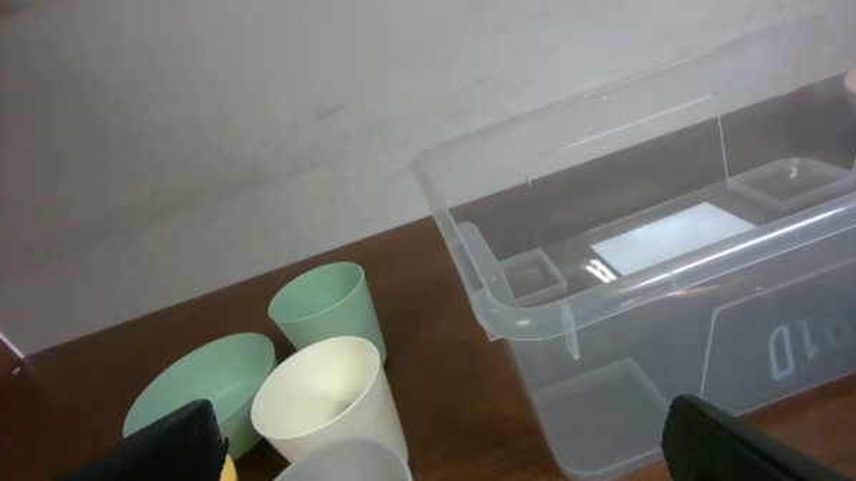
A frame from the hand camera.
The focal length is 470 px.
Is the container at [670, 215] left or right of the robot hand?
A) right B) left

A)

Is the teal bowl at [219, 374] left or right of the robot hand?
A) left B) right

A)

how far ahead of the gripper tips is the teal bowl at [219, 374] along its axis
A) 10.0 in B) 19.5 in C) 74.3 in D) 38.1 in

A)

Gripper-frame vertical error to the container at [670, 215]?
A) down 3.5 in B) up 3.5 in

A)

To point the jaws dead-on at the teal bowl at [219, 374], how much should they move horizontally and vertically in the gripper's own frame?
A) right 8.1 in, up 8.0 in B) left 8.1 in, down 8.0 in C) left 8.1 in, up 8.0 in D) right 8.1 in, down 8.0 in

B)

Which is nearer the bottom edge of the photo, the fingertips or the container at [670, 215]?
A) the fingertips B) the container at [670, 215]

A)

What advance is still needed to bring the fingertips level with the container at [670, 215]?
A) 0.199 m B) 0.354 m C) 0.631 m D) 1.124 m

B)

